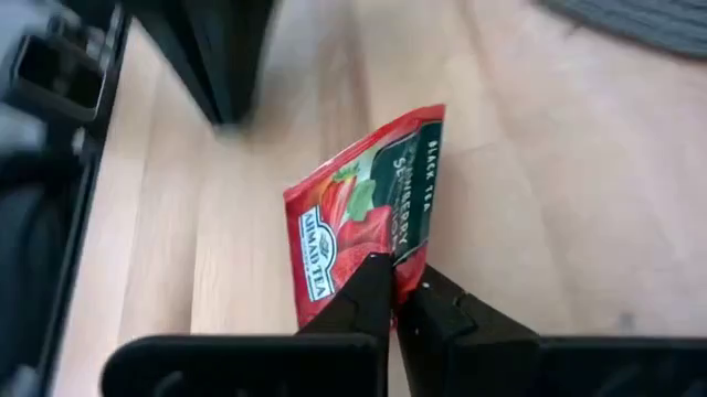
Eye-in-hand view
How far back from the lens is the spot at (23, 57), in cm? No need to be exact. 21 cm
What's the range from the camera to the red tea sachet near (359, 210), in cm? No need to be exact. 11 cm
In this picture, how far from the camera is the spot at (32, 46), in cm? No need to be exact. 21 cm
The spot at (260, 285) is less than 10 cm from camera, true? no
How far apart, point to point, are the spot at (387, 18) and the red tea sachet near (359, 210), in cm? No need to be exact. 10 cm
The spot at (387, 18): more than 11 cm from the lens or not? yes
